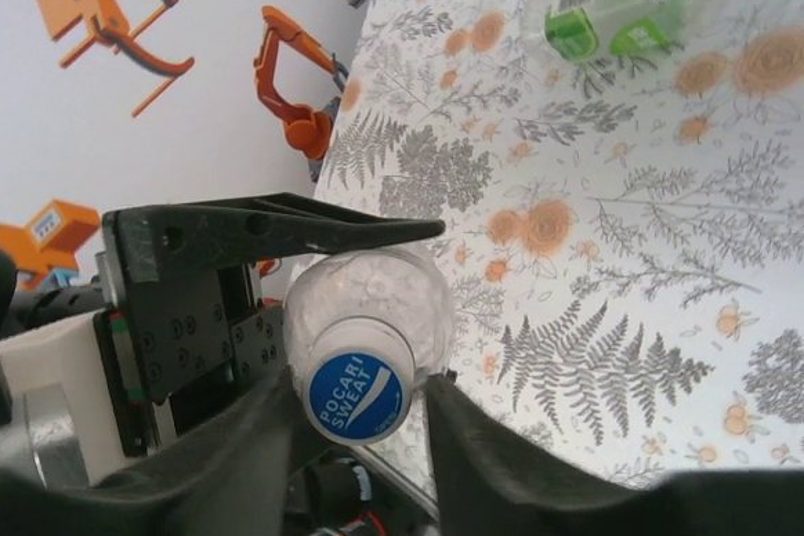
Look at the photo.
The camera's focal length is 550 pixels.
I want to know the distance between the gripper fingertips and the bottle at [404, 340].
approx. 18 millimeters
